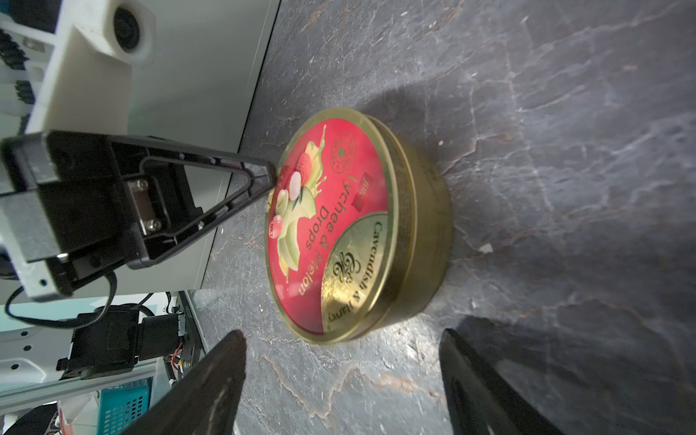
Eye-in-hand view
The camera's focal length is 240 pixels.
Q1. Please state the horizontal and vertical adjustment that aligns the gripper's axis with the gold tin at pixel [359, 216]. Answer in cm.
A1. Right: 0.8 cm, up: 4.4 cm

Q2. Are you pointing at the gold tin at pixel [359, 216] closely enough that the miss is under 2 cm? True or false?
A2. False

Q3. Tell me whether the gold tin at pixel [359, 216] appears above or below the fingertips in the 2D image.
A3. Above

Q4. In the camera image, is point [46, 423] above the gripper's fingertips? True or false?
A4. False

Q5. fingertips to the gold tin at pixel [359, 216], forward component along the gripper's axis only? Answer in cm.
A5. 1.8 cm

